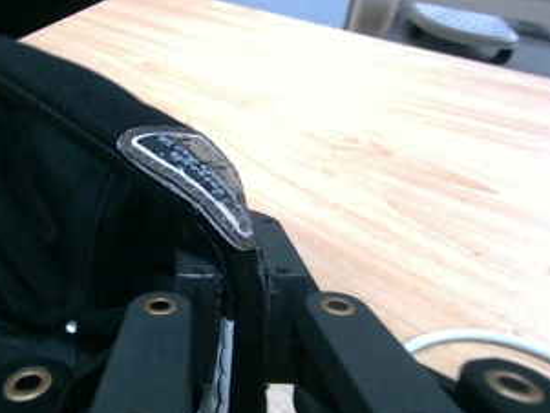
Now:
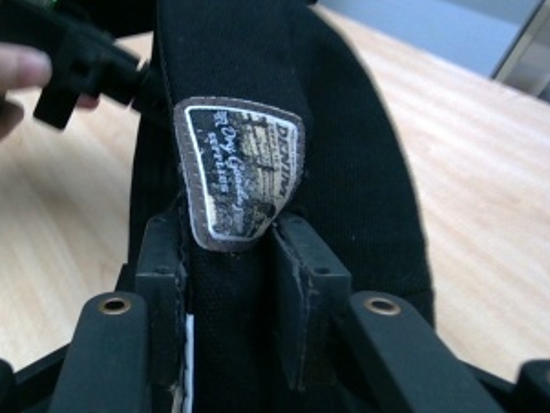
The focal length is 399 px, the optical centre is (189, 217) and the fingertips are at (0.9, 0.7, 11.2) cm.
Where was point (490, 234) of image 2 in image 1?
[334, 182]
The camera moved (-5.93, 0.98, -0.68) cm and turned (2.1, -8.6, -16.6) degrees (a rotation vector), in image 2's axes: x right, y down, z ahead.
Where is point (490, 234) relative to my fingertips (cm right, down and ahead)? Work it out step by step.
Same point in image 1: (334, 182)
Lens distortion: small
Corrected for the turn = (334, 182) rotated by (-2.1, 8.6, 16.6) degrees = (408, 249)
Disparity in x = 408 - 490 = -82 px
Pixels from centre = 408 - 189 = 219 px
Depth = (focal length * move right - pixels from centre * move ahead) / disparity = (399 * (-5.93) - 219 * (-0.68)) / (-82) = (-2366.07 - (-148.92)) / (-82) = -2217.15 / (-82) = 27.0 cm
Right of the camera ~ 20.6 cm
Down from the camera ~ 1.2 cm
Offset = (right, down, depth) - fingertips = (20.6, 1.2, 27.0) - (0.9, 0.7, 11.2) = (19.7, 0.5, 15.8) cm
Would closing now pinch that exact spot? no
